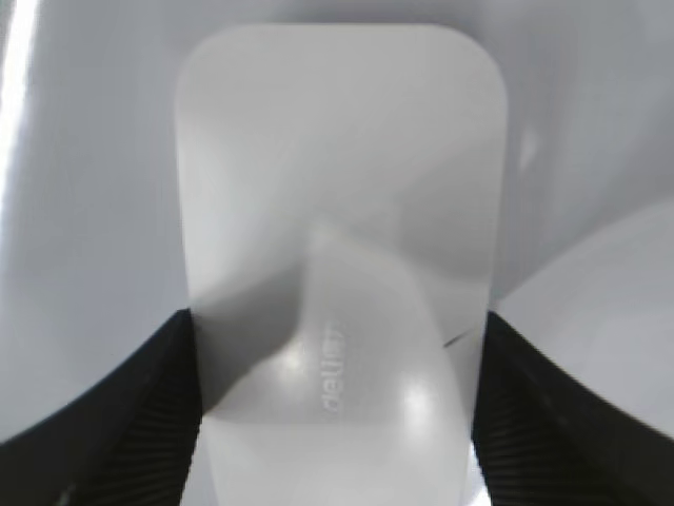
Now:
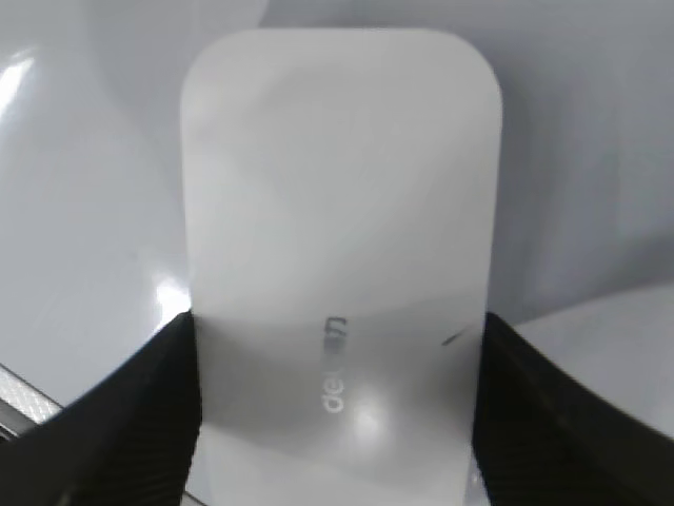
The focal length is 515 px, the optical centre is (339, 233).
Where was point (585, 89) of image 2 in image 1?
[52, 307]
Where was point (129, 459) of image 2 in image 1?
on the gripper
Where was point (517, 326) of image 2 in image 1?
hidden
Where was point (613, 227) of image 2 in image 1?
hidden
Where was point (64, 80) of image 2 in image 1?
out of view
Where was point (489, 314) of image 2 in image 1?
on the gripper
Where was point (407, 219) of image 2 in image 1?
out of view
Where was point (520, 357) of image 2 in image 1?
on the gripper
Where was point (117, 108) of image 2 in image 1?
out of view
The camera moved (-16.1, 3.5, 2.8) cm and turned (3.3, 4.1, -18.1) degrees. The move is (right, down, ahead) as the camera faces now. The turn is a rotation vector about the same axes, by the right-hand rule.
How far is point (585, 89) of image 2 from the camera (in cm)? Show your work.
In image 1: (52, 307)
Lens distortion: small
Without the rotation = (52, 307) rotated by (-3.3, -4.1, 18.1) degrees = (-14, 237)
Parallax in x = -14 - 585 = -599 px
Pixels from centre = -14 - 339 = -353 px
Depth = (focal length × move right - pixels from centre × move ahead) / parallax = (515 × (-16.1) - (-353) × 2.8) / (-599) = (-8291.5 - (-988.4)) / (-599) = -7303.1 / (-599) = 12.2 cm
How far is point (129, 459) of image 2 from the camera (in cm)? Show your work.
In image 1: it moves with the camera, so can't triangulate
Depth by eye ≈ 7.6 cm
